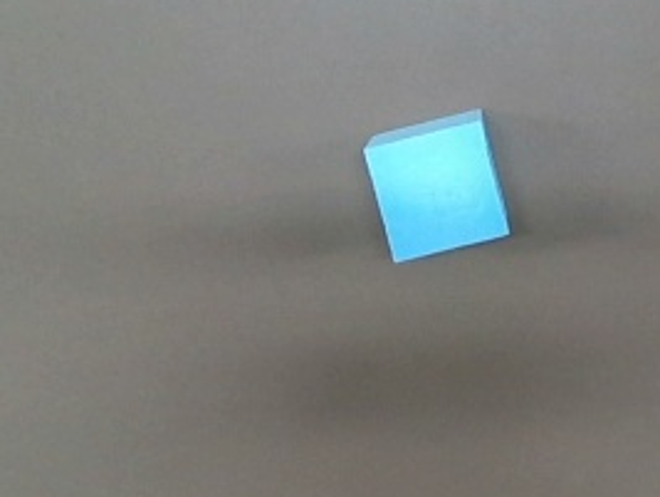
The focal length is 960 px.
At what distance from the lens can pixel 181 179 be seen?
0.544 metres

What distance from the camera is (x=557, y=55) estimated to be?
501 mm

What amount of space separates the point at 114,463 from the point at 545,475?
25.8cm

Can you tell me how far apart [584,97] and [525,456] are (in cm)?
21.2

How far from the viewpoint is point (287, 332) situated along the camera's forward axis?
558 millimetres

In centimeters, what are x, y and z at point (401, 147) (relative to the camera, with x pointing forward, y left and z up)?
(47.2, -3.6, 5.0)

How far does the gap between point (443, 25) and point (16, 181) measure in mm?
255

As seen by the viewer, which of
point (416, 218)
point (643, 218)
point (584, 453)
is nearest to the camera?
point (416, 218)

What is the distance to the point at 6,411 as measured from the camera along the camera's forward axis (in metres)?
0.593

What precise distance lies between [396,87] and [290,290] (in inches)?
5.12

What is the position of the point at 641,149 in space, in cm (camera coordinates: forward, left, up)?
(50.7, -17.0, 5.4)

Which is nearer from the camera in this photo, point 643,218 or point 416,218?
point 416,218

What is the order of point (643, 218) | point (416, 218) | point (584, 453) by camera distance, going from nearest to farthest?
1. point (416, 218)
2. point (643, 218)
3. point (584, 453)

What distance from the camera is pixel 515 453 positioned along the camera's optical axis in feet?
1.833

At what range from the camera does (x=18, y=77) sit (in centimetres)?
54.2

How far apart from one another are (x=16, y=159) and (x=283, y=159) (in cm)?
15.1

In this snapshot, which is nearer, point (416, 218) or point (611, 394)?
point (416, 218)

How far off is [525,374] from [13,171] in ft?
1.023

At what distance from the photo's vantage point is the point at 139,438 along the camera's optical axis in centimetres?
58.6

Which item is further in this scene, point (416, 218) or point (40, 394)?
point (40, 394)

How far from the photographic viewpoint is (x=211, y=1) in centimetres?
51.8

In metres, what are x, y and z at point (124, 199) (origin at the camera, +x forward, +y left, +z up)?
(0.551, 0.114, 0.028)

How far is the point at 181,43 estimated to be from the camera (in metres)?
0.526
